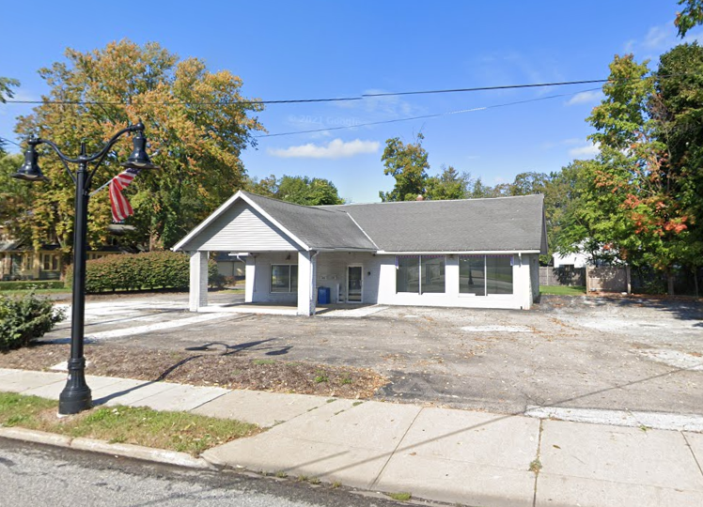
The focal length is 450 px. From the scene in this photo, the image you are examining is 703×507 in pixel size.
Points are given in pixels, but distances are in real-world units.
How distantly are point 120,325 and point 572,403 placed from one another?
47.9ft

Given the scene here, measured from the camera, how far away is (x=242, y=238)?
63.9 feet

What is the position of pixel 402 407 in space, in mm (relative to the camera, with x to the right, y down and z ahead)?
(781, 2358, 6895)

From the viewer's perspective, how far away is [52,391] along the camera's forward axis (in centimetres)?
787

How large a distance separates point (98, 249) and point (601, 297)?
4319 cm

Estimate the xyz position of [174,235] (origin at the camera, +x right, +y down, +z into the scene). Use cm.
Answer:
(-1440, -149, 3675)

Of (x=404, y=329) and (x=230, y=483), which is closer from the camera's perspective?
(x=230, y=483)

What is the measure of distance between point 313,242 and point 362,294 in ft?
20.7

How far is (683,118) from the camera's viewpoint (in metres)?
17.0

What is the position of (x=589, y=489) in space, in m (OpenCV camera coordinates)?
(2.32, 2.31, 4.41)

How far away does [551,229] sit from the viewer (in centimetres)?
6719

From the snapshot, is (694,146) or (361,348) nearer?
(361,348)

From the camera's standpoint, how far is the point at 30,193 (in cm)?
3503

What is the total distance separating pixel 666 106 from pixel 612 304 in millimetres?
11172

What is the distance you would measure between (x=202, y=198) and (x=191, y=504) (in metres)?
35.5

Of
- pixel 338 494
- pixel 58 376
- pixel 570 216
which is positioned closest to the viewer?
pixel 338 494

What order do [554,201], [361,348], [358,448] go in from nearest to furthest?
[358,448]
[361,348]
[554,201]

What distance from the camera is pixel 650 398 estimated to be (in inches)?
288

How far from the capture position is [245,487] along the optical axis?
15.4 ft

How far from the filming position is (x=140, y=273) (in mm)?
31094

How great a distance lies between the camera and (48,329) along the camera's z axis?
1166 centimetres

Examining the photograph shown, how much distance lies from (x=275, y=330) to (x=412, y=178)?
131ft

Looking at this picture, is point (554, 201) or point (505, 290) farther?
point (554, 201)
